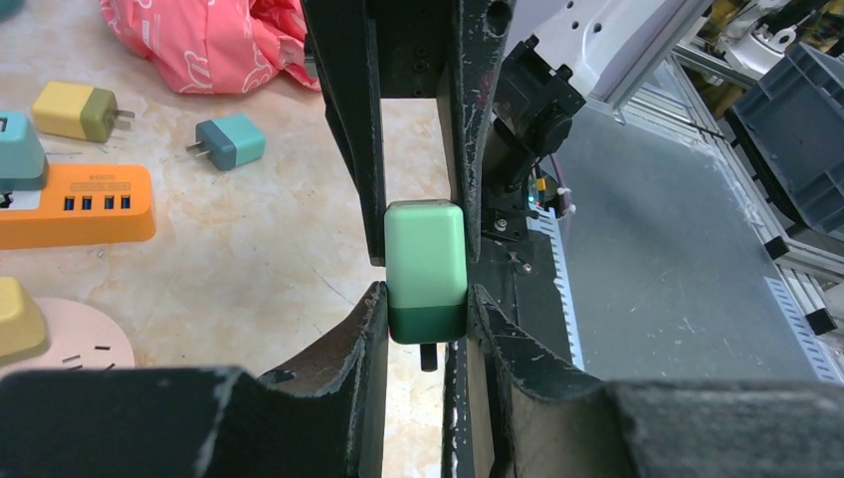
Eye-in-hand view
Sweeping your eyes across from the left edge, would the orange power strip be seen after or before the midpoint?
(a) after (b) before
(b) before

If the teal adapter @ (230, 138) were pushed sideways until it fit snugly against the orange power strip, which way would it travel in the photo, left or right?
(a) left (b) right
(a) left

If you cut the photo vertically between the teal adapter and the yellow plug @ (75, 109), would the yellow plug be on the left-hand piece?
(a) yes (b) no
(a) yes

When the yellow plug is dragged toward the photo's centre, which side of it trails, left or right?
(a) right (b) left
(b) left

